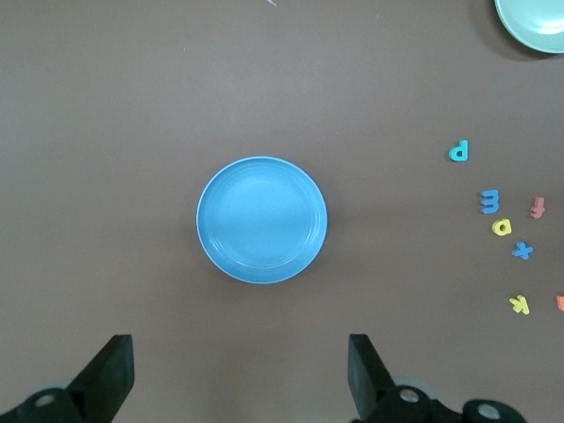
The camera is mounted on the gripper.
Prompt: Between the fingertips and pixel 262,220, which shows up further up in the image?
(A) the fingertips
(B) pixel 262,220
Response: (B) pixel 262,220

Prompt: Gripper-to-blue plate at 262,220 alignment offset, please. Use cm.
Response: Right by 0.6 cm / up by 0.1 cm

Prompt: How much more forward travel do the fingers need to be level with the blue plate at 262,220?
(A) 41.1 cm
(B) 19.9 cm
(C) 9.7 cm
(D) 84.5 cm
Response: (A) 41.1 cm

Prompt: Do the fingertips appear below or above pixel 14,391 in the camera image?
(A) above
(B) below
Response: (A) above

